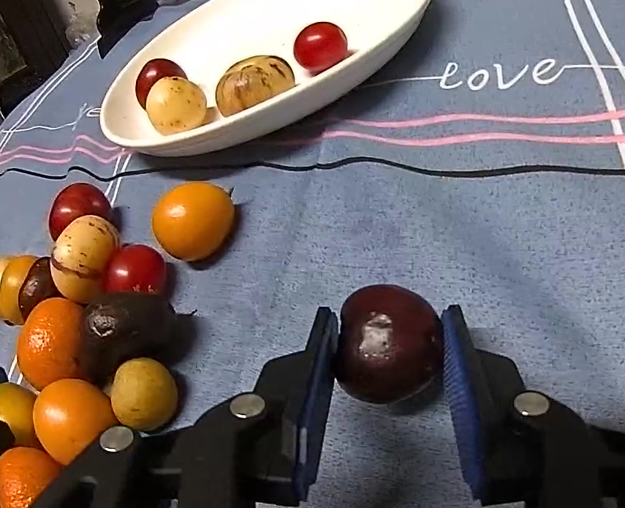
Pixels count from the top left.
Would you say the surface at (x=152, y=36) lies more than 0.3 m from where the camera is? (Y/N)
=> Y
Where in the image do you see a dark purple plum, and how far from the camera (in meters)?
=> (x=390, y=343), 0.112 m
Looking at this photo, what's the depth of the surface at (x=98, y=132)? [meters] Reply in plain English.
=> I'd estimate 0.344 m.
